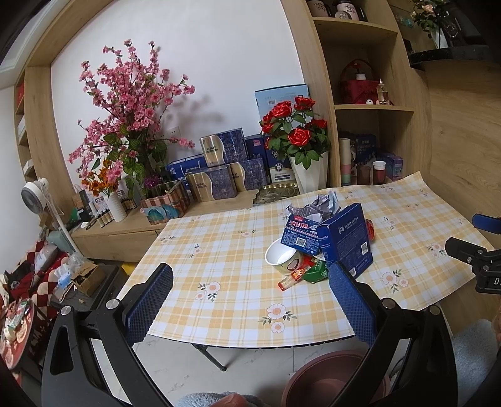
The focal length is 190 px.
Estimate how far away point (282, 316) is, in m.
0.34
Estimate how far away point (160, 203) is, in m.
0.86
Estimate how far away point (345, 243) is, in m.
0.35
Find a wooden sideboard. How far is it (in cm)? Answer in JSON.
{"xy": [125, 232], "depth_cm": 95.8}
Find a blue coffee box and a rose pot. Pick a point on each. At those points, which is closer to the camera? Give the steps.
Blue coffee box: at (346, 239), depth ≈ 35.0 cm
Rose pot: at (310, 175), depth ≈ 74.8 cm
Compare the depths: 35.0 < 74.8
Closer: blue coffee box
